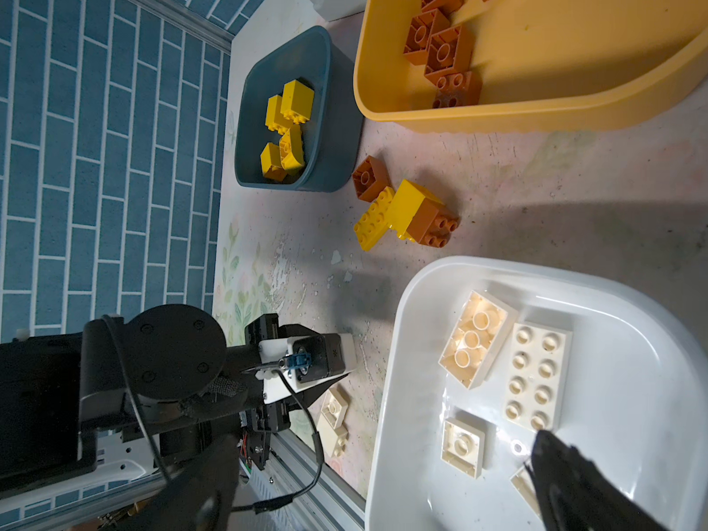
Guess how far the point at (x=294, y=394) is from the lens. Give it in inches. Around 9.9 inches.
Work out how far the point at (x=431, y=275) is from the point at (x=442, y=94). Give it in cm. Best guess: 15.3 centimetres.
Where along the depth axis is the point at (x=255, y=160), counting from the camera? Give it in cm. The depth is 51.0 centimetres.
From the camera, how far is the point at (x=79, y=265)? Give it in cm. I'd estimate 66.6 centimetres.
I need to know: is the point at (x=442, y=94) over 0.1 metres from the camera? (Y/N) Y
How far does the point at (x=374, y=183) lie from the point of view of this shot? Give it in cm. Its depth is about 31.3 centimetres.
